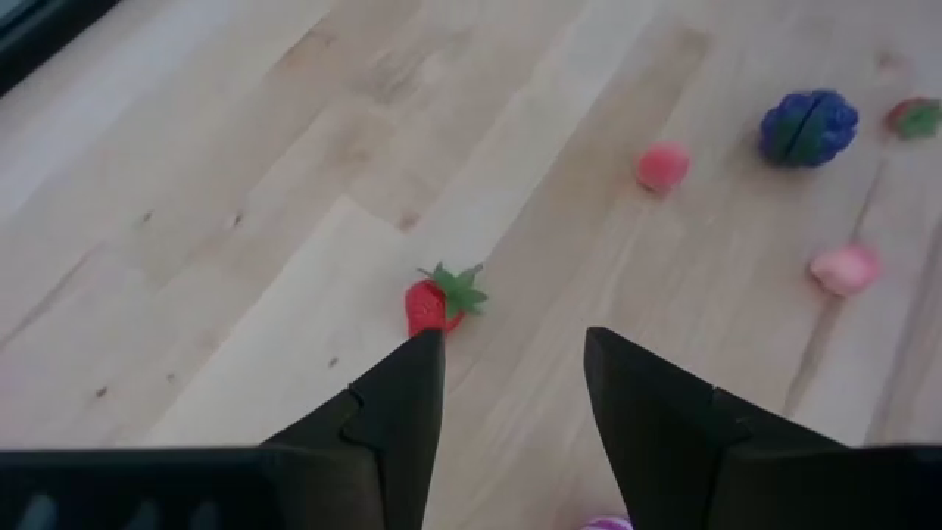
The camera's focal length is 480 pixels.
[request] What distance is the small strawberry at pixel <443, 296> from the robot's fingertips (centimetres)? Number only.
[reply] 13.7
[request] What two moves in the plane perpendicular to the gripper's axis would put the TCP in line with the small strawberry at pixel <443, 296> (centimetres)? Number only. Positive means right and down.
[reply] -2.6, 4.1
